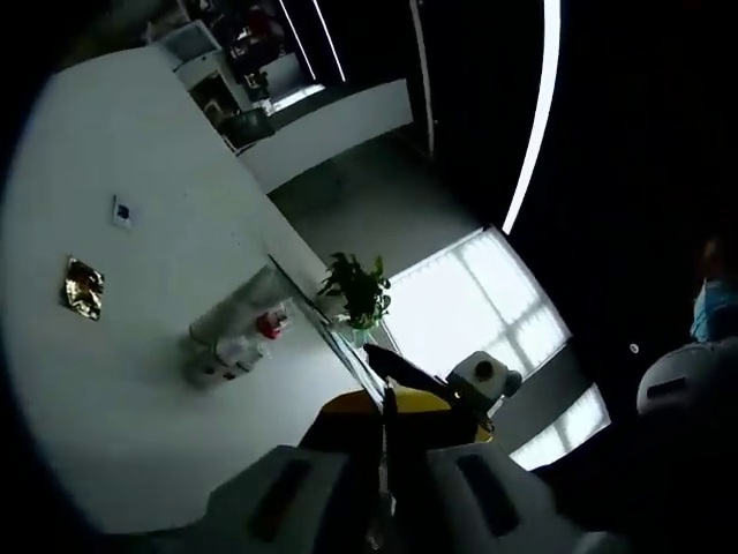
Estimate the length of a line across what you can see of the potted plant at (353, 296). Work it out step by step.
Actual size ≈ 31.8 cm
Edges: (351, 326), (357, 262)
Size in pixels = sqrt((357 - 351)^2 + (326 - 262)^2) = 64 px
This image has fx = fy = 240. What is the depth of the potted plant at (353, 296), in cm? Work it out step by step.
Distance from the camera = focal length * actual size / size in pixels = 240 * 31.8 / 64 = 119.2 cm
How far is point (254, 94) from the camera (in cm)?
258.6
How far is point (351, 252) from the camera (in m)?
2.99
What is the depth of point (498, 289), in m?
2.52
